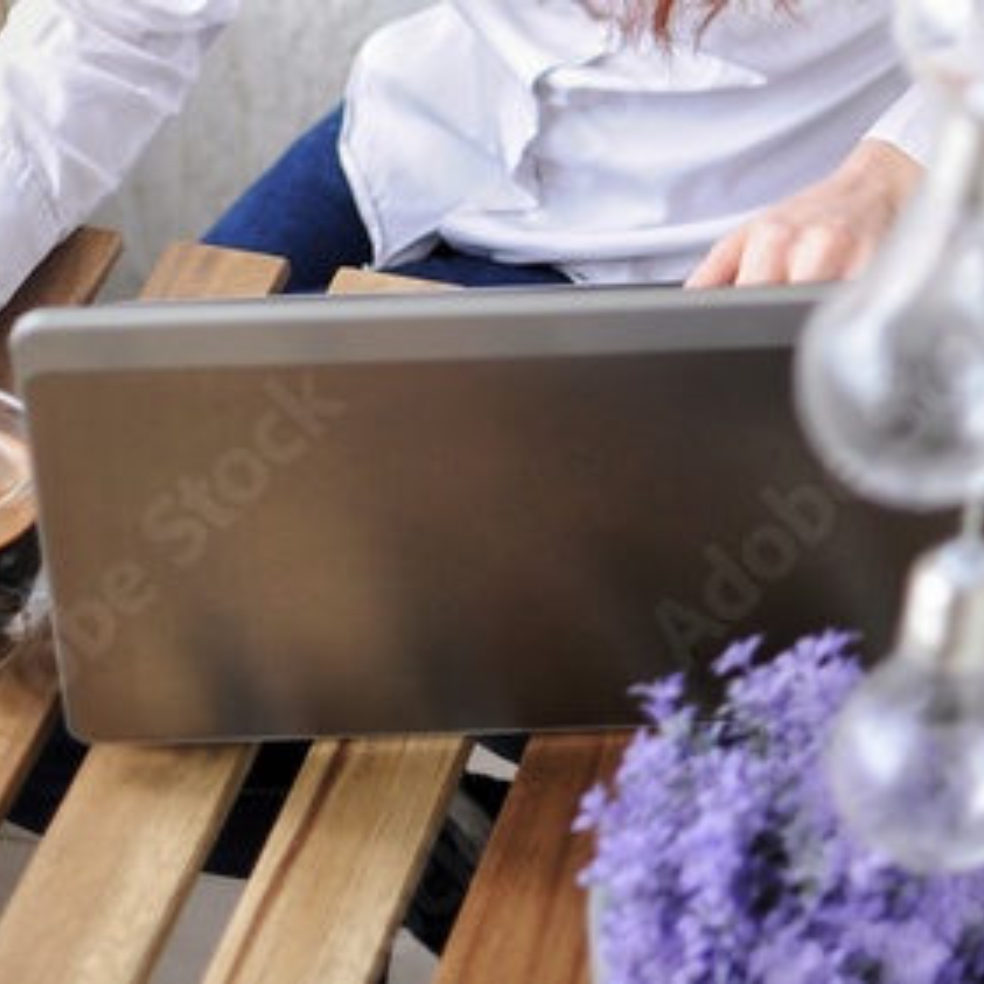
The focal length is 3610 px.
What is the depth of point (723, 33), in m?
1.604
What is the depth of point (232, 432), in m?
1.210
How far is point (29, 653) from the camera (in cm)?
139.0
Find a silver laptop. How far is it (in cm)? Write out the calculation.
Pixel: (432, 506)
Edge pixels: (40, 520), (950, 520)
Span in pixels = 950 − 40 = 910 px
True span ≈ 31.2 cm
Depth = focal length × true span / span in pixels = 3610 × 31.2 / 910 = 123.8 cm
